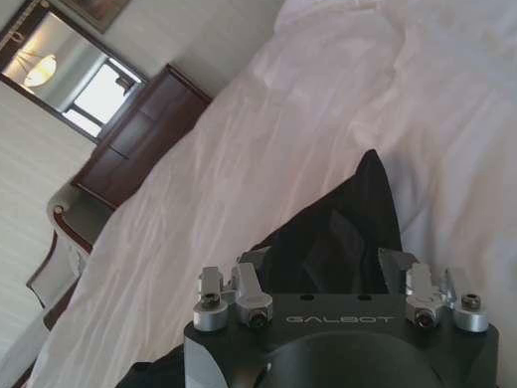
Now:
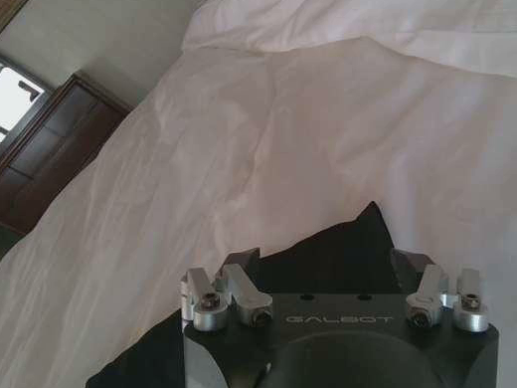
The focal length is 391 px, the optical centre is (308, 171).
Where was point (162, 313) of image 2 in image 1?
[304, 205]
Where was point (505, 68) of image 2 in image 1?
out of view
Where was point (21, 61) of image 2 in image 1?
[124, 53]
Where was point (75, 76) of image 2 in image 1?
[168, 65]
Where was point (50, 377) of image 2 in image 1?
[187, 275]
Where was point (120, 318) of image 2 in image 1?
[256, 219]
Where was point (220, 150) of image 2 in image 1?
[345, 76]
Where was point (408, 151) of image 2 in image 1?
out of view
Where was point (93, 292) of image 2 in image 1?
[221, 209]
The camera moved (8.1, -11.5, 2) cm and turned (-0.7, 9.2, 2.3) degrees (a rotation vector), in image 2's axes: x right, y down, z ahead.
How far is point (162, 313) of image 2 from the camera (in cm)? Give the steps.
Match in image 1: (304, 205)
Lens distortion: small
With the camera's turn undone = (304, 205) rotated by (0.7, -9.2, -2.3) degrees = (242, 202)
Parallax in y = 202 - 313 = -111 px
Pixels from centre = 202 - 171 = 31 px
Depth = (focal length * move down - pixels from centre * move ahead) / parallax = (391 * (-11.5) - 31 * 2) / (-111) = (-4496.5 - 62) / (-111) = -4558.5 / (-111) = 41.1 cm
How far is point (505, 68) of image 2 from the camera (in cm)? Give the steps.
Match in image 1: out of view, so can't triangulate
Depth by eye ≈ 24.8 cm
